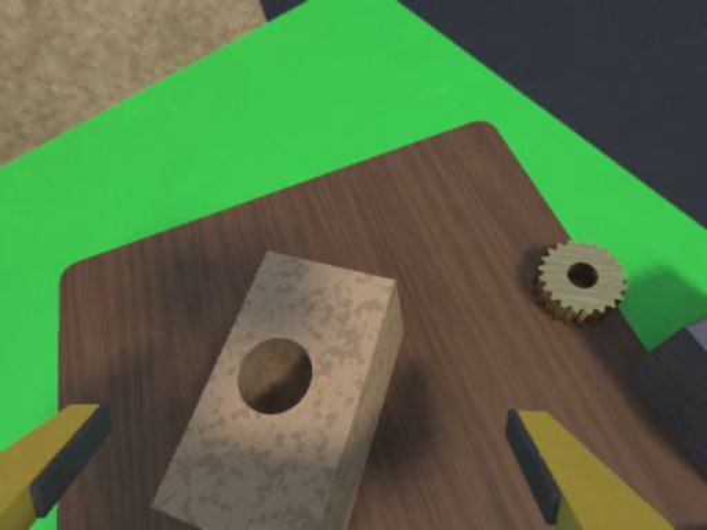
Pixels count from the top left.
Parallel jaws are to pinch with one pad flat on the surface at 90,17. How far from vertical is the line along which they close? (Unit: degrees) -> 90
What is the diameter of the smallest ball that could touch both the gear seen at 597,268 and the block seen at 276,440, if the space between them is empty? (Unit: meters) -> 0.05
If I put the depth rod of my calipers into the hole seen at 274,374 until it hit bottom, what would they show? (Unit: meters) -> 0.03
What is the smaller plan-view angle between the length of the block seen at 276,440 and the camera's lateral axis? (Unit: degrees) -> 72
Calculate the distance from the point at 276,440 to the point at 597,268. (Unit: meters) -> 0.13
